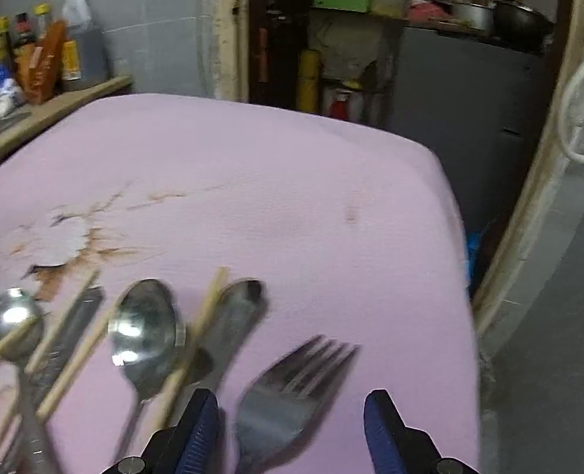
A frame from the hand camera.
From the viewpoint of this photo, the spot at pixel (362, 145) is 13.3in away.
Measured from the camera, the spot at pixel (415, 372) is 5.5in away.
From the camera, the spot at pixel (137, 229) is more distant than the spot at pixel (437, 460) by 6.0in.
